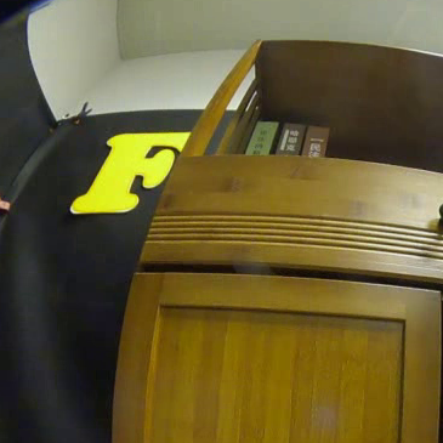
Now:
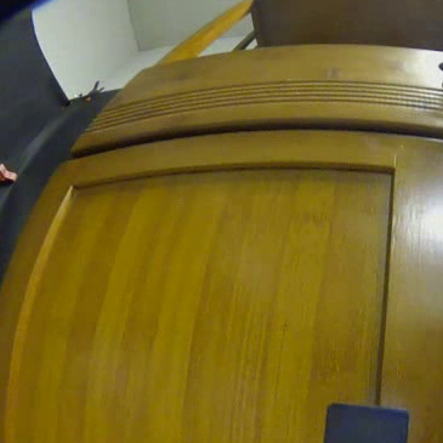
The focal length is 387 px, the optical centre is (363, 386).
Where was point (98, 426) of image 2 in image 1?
out of view
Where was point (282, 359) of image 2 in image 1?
out of view
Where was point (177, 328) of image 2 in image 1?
[278, 433]
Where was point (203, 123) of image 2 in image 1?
[263, 261]
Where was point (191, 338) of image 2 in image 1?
[288, 439]
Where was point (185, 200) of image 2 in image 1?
[266, 339]
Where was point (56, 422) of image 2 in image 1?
out of view
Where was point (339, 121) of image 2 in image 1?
[367, 273]
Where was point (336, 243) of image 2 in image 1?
[372, 378]
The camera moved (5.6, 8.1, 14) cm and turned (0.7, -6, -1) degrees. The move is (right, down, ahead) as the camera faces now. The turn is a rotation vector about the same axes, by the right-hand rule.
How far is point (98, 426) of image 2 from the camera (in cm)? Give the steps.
Match in image 1: out of view, so can't triangulate
Estimated depth ~ 17.2 cm
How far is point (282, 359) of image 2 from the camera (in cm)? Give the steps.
Match in image 1: out of view, so can't triangulate
Estimated depth ~ 18.1 cm
